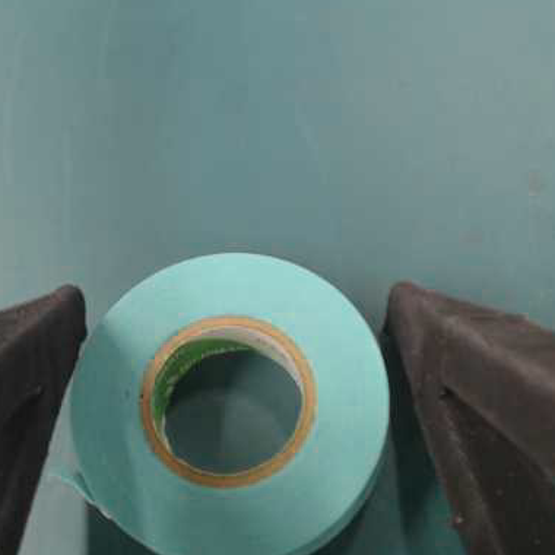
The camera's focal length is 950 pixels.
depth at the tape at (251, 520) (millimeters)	149
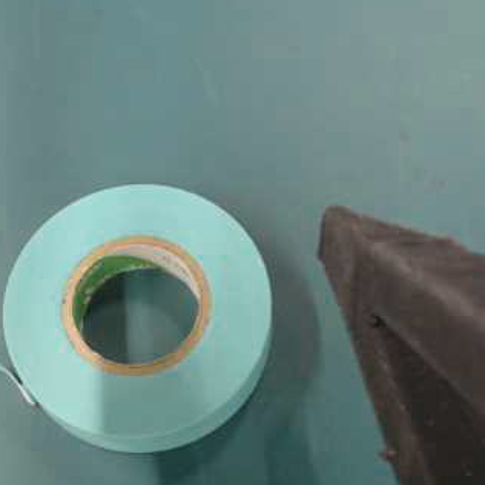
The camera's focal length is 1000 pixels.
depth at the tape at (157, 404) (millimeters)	186
